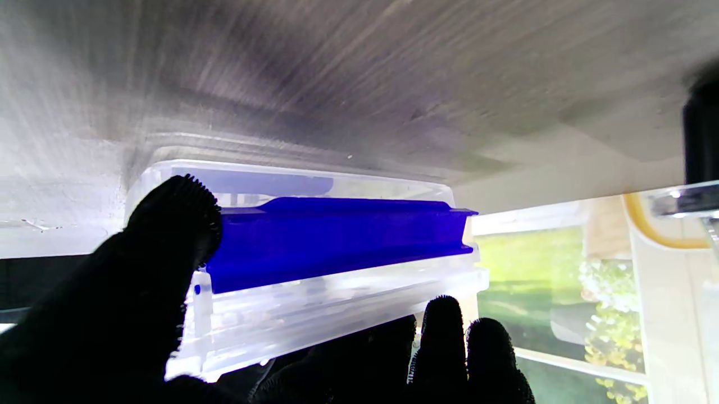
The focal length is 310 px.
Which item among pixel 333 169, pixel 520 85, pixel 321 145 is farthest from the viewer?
pixel 333 169

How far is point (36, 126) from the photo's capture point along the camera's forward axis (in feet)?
0.263

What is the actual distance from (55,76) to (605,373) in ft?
1.718

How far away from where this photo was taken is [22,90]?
6.6 centimetres

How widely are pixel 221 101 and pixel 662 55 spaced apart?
0.110m

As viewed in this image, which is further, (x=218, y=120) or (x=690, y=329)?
(x=690, y=329)

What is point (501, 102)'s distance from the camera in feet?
0.308

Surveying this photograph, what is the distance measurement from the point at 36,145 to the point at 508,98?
0.141m

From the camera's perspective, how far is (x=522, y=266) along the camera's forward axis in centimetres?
46.0

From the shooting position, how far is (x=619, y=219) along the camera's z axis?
37.2cm

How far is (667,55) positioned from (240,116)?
0.363 ft

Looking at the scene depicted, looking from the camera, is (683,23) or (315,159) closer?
(683,23)

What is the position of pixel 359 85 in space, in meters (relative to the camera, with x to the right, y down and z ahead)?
(0.002, -0.033, 0.077)

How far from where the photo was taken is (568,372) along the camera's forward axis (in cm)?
39.7

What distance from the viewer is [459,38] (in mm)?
62

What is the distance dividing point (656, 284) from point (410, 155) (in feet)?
1.272

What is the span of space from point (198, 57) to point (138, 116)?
0.030m

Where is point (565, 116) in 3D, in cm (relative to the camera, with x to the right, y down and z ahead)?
(7.7, -3.5, 11.0)

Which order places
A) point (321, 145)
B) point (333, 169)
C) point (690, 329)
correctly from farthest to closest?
point (690, 329)
point (333, 169)
point (321, 145)

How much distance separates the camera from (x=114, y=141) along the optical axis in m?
0.091

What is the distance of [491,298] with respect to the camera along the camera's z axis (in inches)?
19.53

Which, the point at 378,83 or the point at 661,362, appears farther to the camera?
the point at 661,362

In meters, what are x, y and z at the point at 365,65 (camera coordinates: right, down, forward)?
(0.003, -0.034, 0.070)
